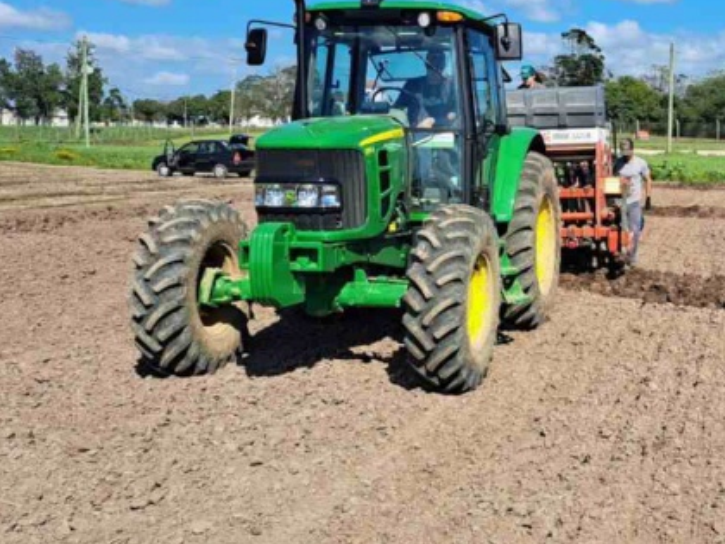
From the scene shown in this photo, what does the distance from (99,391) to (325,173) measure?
208 centimetres

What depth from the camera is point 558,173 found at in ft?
37.0

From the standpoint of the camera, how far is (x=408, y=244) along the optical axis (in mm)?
7114

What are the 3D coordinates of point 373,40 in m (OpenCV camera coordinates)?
(0.09, -1.77, 7.39)

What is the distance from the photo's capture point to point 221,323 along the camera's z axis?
6956 millimetres

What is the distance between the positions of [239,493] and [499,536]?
1.31 m

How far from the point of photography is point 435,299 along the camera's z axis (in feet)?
19.7

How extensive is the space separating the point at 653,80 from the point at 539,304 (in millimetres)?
71718

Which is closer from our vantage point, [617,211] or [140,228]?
[617,211]

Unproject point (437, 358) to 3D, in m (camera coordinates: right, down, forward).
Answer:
(0.47, 0.54, 6.10)

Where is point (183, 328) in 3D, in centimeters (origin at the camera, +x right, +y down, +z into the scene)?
(-117, 37, 643)

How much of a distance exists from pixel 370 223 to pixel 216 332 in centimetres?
135

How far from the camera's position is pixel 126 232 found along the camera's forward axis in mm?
16138

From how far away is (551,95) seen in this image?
1260 cm

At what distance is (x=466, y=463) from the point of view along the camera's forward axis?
5195mm

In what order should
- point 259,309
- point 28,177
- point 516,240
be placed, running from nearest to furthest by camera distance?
point 516,240 < point 259,309 < point 28,177

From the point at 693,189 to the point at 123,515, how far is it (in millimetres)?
25817

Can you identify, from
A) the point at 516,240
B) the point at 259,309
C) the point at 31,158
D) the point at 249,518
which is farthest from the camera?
the point at 31,158

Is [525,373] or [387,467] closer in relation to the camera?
[387,467]

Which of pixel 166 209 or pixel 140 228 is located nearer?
pixel 166 209

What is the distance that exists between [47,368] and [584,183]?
663 centimetres

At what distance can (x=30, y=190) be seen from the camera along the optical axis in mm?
24711

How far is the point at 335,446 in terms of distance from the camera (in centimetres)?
547
